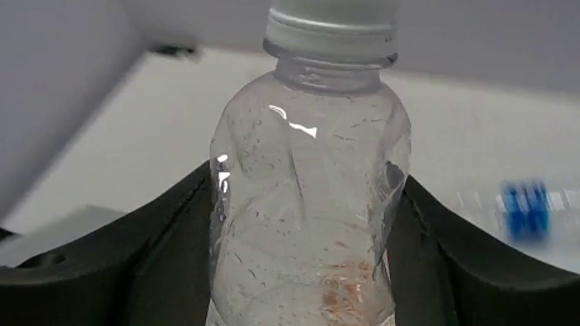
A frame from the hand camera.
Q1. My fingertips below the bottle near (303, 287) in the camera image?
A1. no

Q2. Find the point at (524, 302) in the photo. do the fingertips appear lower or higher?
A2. higher

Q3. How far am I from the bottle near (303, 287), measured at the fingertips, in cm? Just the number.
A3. 3.5

